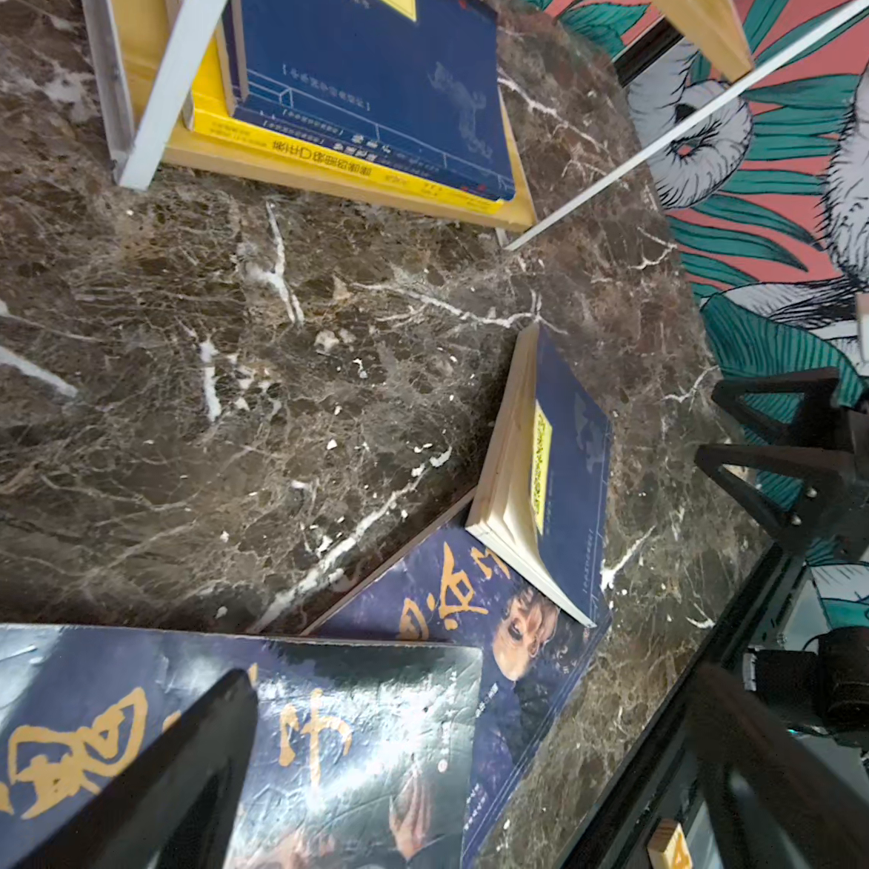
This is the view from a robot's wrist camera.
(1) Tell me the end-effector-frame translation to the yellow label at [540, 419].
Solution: 5.7 cm right, 8.4 cm down and 26.5 cm forward.
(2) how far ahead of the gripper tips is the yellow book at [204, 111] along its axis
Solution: Approximately 20.3 cm.
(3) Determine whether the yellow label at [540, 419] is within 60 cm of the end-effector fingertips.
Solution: Yes.
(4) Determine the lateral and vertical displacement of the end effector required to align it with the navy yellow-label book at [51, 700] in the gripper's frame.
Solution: 14.0 cm left and 7.1 cm down.
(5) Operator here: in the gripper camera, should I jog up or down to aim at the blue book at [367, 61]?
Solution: Up.
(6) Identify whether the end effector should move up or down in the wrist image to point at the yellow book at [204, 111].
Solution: Up.
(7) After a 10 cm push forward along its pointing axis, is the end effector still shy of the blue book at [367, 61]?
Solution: Yes.
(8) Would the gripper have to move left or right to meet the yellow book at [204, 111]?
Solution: Left.
